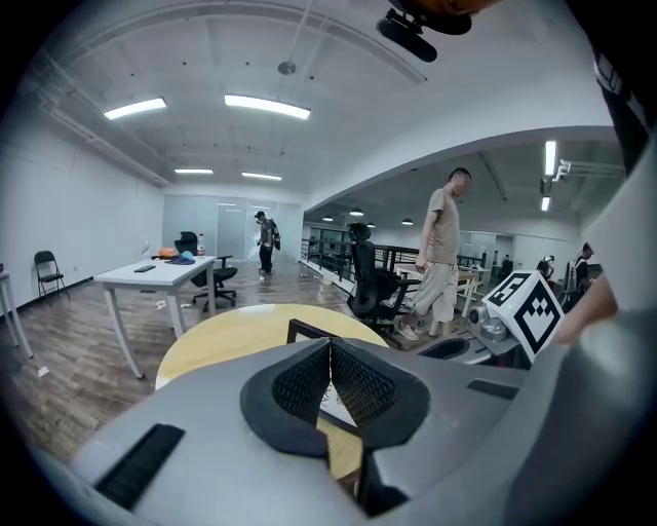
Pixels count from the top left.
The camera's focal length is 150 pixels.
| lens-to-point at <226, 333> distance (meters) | 0.4 |
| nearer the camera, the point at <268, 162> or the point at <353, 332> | point at <353, 332> |
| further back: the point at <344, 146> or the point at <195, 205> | point at <195, 205> |
